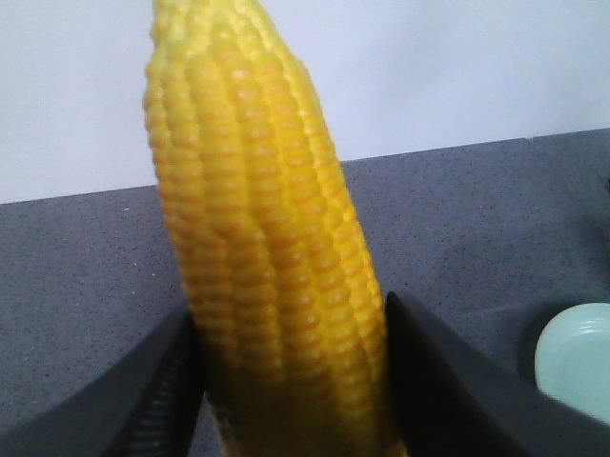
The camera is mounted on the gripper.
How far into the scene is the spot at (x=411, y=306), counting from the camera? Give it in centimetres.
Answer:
10.7 cm
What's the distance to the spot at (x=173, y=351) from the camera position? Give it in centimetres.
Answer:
8.7 cm
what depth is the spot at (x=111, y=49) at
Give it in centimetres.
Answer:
45.2 cm
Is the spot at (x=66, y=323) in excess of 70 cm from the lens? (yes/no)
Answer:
no
